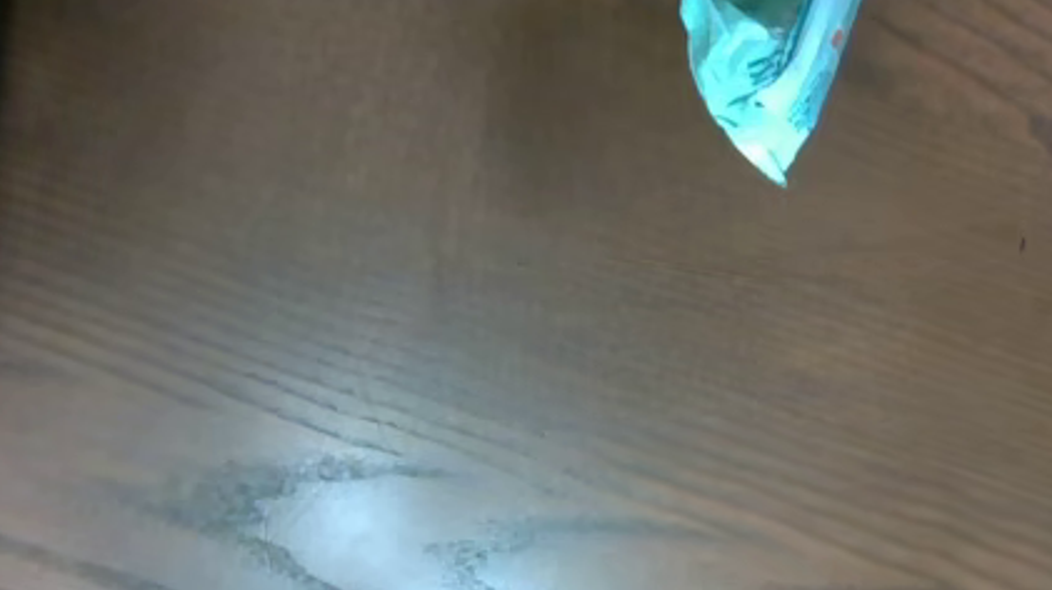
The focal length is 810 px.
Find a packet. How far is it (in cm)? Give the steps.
Location: (773, 23)
Edge pixels: (681, 9), (838, 66)
Apparent span = √((838 - 681)² + (66 - 9)²) = 167 px
Real span ≈ 5.7 cm
Distance = focal length · real span / apparent span = 810 · 5.7 / 167 = 27.6 cm
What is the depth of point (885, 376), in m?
0.325
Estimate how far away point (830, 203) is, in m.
0.309
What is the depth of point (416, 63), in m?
0.283
